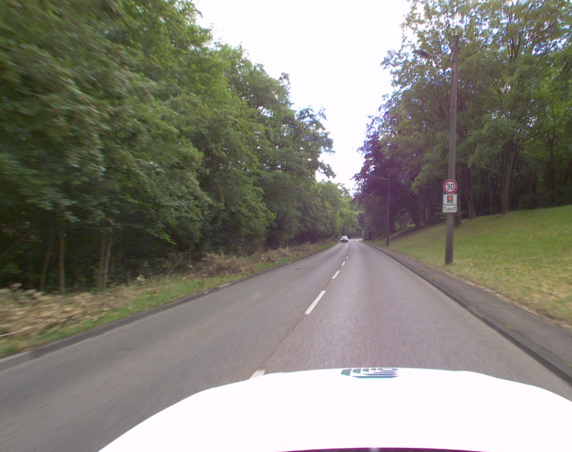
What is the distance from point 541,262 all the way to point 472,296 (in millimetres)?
4050

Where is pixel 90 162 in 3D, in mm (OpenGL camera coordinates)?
(-3752, 1249, -8161)

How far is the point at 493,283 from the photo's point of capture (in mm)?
8315

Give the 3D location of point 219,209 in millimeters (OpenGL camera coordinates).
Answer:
(-2747, 733, -16943)

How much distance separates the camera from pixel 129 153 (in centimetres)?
956

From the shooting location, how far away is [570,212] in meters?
16.1

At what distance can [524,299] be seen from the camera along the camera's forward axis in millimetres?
6415

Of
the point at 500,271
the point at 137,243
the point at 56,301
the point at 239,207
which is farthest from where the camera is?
the point at 239,207

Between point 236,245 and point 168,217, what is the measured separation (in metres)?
8.69

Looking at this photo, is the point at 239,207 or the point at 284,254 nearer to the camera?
the point at 239,207

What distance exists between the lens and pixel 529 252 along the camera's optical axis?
11.0m

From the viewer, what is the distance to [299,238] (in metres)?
51.4

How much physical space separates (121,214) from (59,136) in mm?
5710

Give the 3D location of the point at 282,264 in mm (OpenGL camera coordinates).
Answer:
(-37, -2131, -19636)

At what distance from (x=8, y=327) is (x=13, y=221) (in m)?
5.71

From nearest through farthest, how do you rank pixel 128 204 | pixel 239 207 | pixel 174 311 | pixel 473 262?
pixel 174 311, pixel 128 204, pixel 473 262, pixel 239 207

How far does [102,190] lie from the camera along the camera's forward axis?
1109 cm

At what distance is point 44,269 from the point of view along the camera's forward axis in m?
10.4

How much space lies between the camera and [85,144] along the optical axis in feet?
27.6

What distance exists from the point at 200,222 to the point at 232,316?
9.83 meters

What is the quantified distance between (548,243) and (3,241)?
17189 mm

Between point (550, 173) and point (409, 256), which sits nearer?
point (409, 256)

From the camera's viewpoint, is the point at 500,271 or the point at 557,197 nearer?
the point at 500,271
